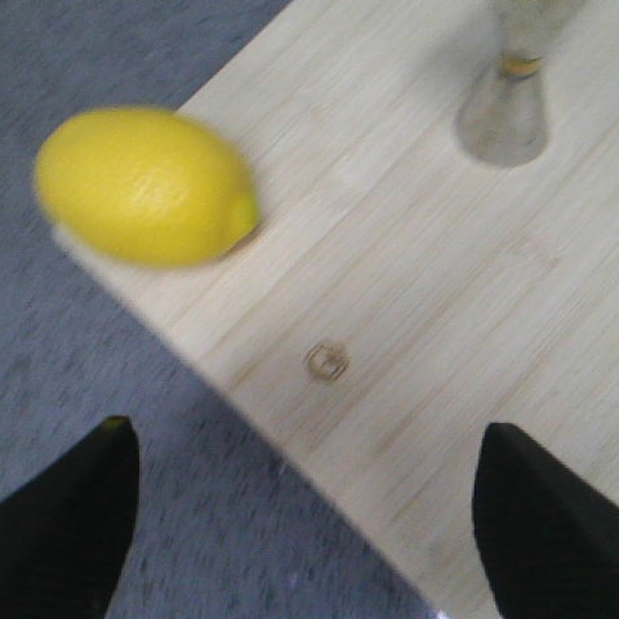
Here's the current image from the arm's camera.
(1) In 3D, how far are the fingertips from the lemon, in cm? Round it.
Solution: 15 centimeters
